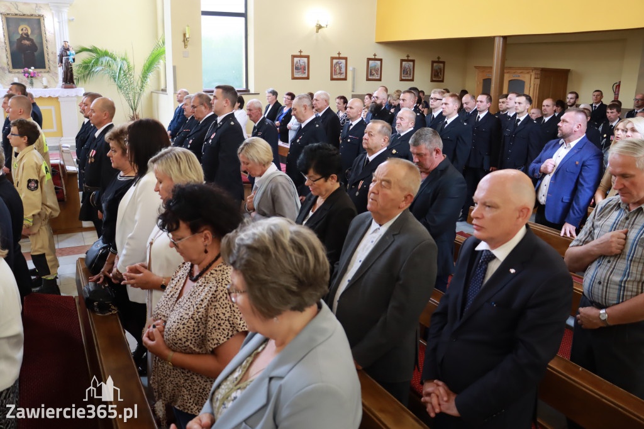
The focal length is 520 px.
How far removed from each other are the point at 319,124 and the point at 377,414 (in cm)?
466

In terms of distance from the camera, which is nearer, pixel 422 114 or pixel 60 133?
pixel 422 114

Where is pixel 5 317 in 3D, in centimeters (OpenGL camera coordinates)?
(-111, -36, -181)

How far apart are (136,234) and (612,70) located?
12.3 metres

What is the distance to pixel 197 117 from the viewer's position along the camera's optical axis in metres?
6.16

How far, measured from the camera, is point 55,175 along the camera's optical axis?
6207 millimetres

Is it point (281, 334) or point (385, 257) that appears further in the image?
point (385, 257)

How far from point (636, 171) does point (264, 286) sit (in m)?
1.74

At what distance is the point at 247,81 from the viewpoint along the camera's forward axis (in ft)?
43.3

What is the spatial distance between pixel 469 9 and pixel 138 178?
9784 millimetres

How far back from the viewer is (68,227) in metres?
6.31

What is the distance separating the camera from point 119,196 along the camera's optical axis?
3219 millimetres

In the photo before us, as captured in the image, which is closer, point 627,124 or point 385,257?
point 385,257

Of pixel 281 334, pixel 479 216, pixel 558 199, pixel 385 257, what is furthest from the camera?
pixel 558 199

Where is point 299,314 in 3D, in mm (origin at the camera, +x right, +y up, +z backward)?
(-58, -260, -1335)

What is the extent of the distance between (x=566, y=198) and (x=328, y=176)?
2.31 metres

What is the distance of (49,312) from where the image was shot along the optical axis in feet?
10.6

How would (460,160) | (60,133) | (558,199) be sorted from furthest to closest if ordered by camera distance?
(60,133), (460,160), (558,199)

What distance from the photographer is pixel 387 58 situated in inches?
564

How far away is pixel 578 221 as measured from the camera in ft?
13.3

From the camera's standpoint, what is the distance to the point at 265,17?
41.4 ft

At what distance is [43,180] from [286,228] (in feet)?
12.0

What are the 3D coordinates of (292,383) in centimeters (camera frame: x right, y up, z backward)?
(-7, -40, -122)
